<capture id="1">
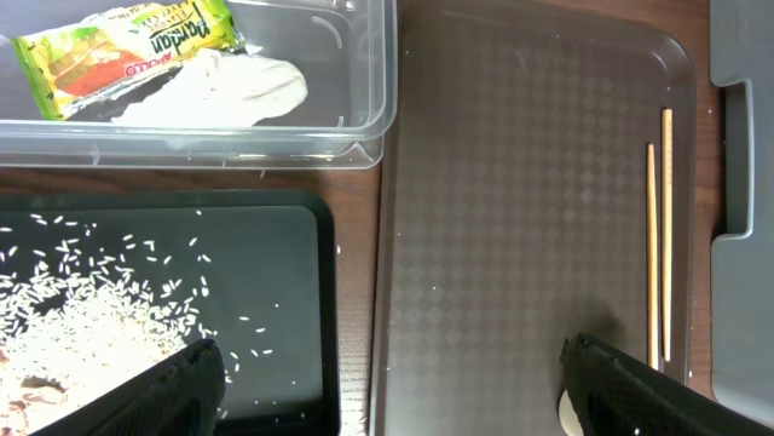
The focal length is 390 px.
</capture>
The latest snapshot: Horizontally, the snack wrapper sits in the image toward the left.
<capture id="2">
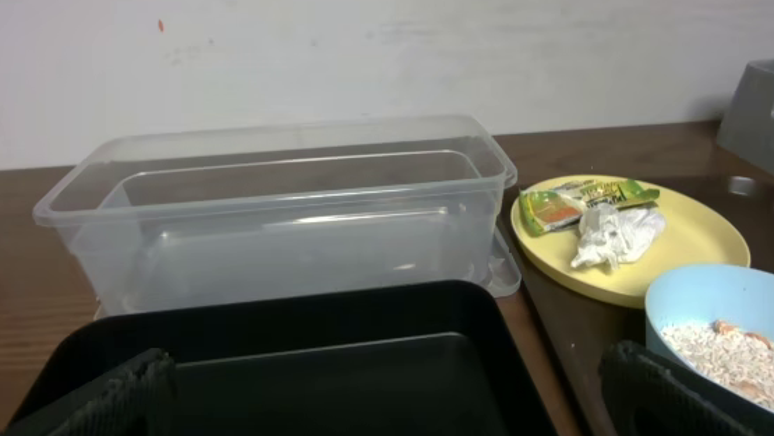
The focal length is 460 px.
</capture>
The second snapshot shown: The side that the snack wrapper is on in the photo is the right.
